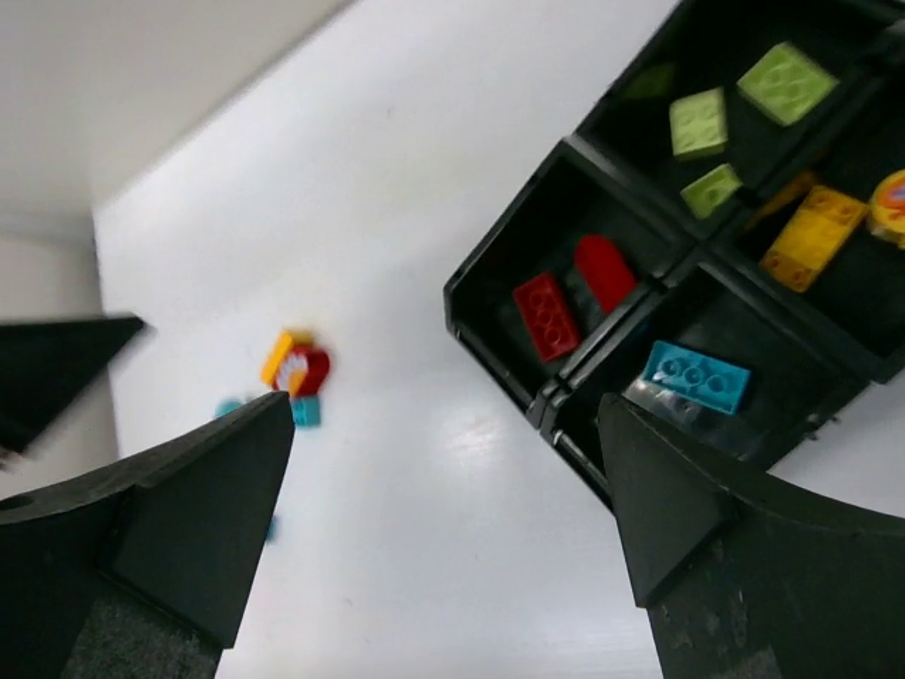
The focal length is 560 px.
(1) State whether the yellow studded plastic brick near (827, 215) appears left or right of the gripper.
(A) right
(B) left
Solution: (A)
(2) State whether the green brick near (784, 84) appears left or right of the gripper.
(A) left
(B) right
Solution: (B)
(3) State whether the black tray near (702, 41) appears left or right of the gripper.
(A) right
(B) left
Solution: (A)
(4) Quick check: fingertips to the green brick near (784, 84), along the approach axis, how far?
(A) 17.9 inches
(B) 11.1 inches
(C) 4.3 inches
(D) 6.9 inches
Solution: (B)
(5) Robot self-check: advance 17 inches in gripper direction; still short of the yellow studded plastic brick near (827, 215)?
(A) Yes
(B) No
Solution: (B)
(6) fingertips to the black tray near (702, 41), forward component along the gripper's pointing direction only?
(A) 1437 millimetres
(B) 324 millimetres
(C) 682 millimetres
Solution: (B)
